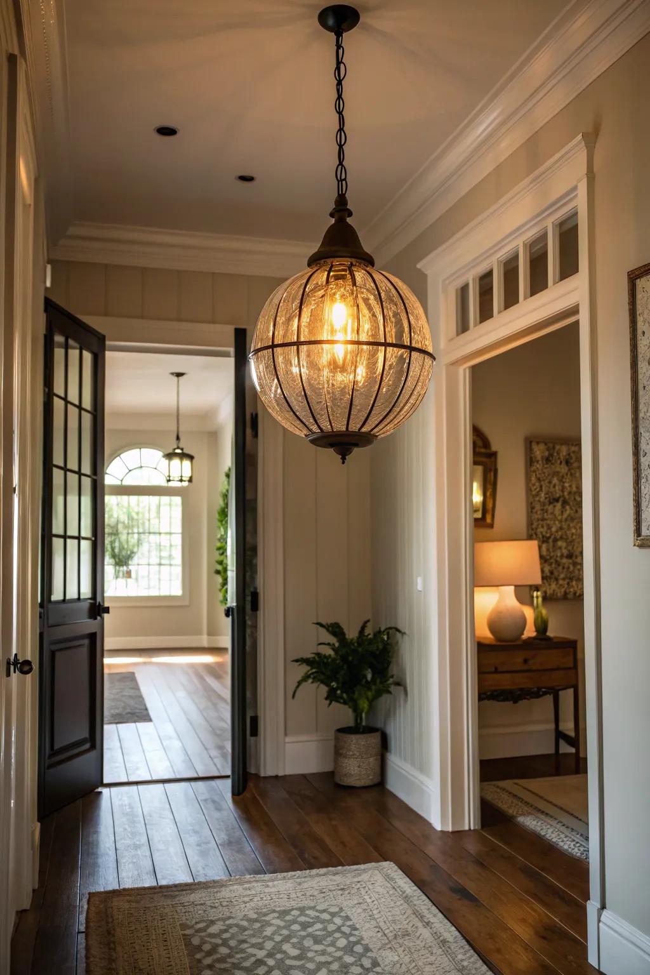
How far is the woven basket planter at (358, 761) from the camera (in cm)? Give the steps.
Opposite edges: (363, 726), (363, 788)
True span: about 34.5 cm
Span in pixels = 788 - 726 = 62 px
Focal length: about 860 px
Distance = focal length * true span / span in pixels = 860 * 34.5 / 62 = 478.5 cm
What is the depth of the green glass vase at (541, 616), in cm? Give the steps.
Opposite edges: (539, 589), (540, 637)
True span: about 30.4 cm
Span in pixels = sqrt((540 - 539)^2 + (637 - 589)^2) = 48 px
Distance = focal length * true span / span in pixels = 860 * 30.4 / 48 = 544.7 cm
